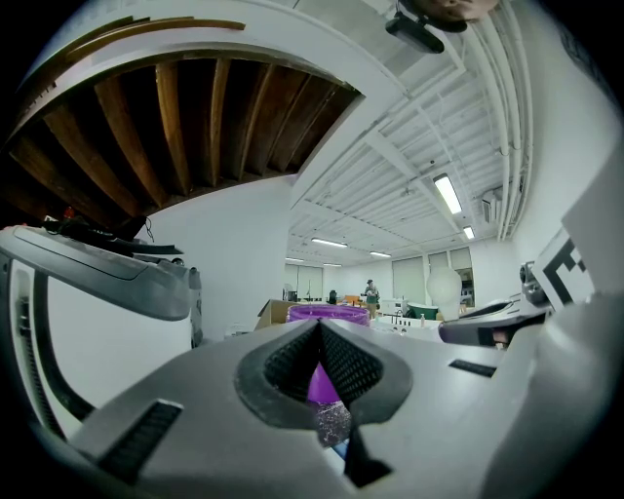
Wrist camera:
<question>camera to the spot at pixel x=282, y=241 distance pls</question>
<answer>169.2 centimetres.</answer>
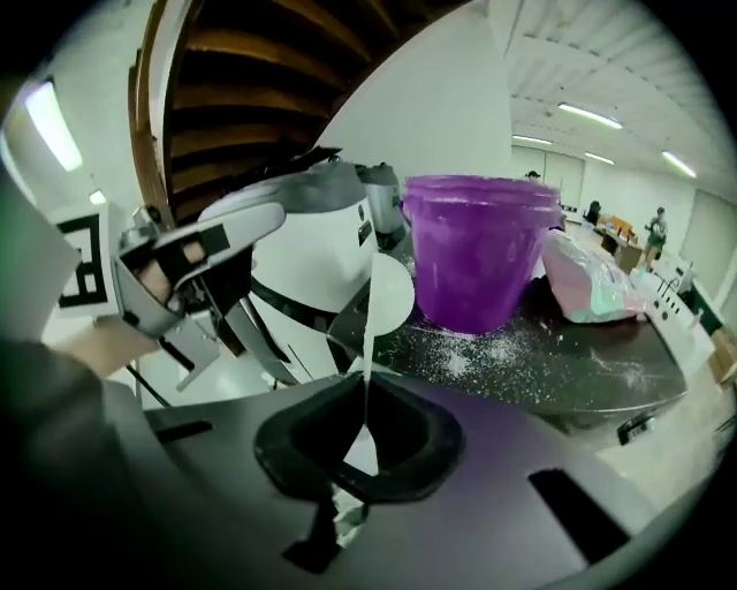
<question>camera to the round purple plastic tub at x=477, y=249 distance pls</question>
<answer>12.4 centimetres.</answer>
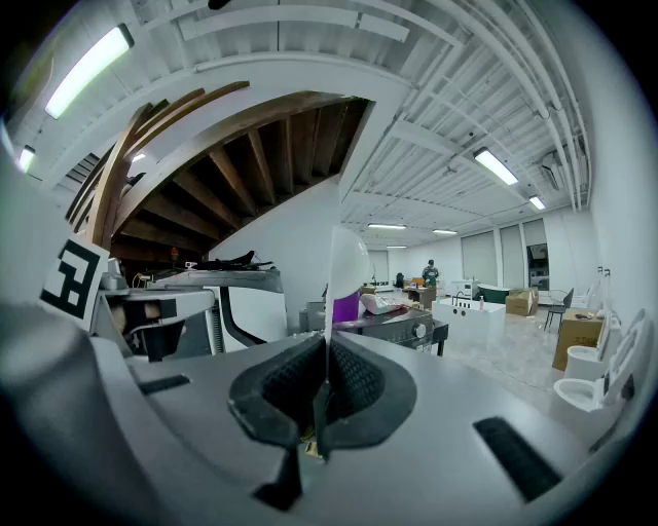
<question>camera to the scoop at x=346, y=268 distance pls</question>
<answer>10.6 centimetres.</answer>
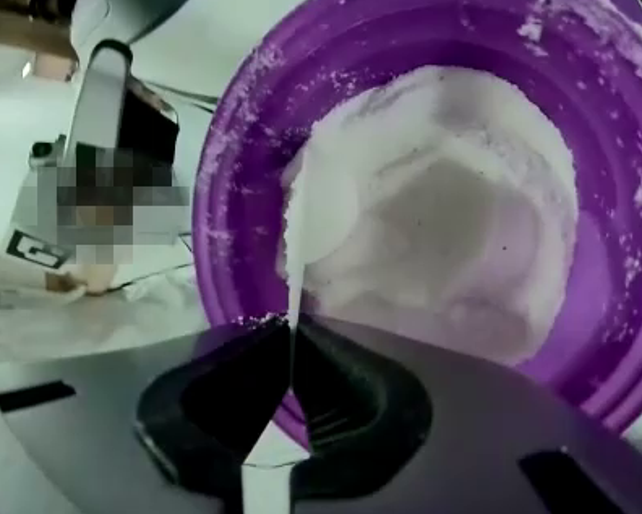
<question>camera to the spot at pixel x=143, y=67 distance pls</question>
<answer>23.8 centimetres.</answer>
